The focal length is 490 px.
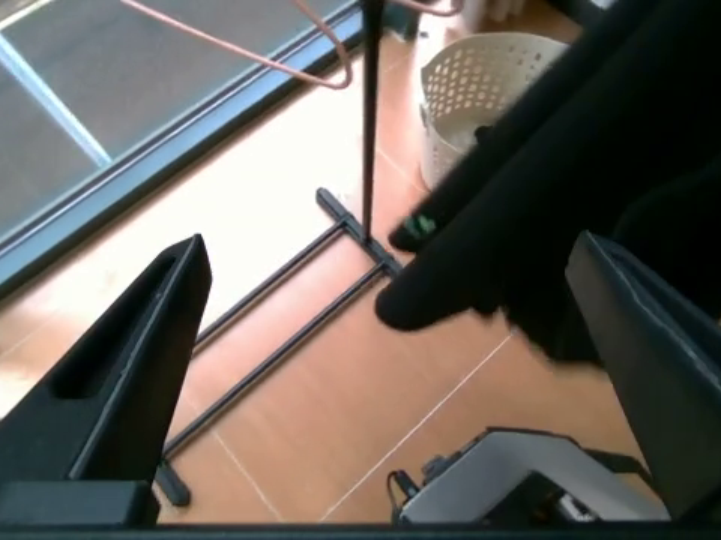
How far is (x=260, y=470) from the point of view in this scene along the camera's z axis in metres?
1.14

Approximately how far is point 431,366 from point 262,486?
19.47 inches

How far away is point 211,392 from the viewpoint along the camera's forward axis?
3.937 feet

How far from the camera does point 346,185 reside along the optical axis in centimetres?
137.6

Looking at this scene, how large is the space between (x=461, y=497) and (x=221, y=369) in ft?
2.12

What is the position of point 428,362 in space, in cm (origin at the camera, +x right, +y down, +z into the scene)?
(17.0, 23.4, 124.7)

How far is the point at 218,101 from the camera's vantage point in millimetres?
1336

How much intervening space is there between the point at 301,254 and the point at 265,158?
30.8 cm

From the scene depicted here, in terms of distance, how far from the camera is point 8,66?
3.001ft

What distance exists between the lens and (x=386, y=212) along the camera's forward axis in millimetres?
1362

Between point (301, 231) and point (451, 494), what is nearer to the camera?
point (451, 494)

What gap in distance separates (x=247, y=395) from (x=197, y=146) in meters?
0.67

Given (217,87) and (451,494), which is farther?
(217,87)

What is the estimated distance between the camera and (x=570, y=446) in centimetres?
91.0

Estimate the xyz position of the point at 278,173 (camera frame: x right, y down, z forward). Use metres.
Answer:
(-0.231, -0.271, 1.371)

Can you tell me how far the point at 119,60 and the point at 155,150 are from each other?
26.7 centimetres

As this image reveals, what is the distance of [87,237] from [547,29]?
1.52m

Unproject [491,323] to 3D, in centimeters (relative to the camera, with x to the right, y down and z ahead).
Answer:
(33.8, 13.8, 128.0)

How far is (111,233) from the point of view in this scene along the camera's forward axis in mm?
1291

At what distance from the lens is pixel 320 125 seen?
1.42 m
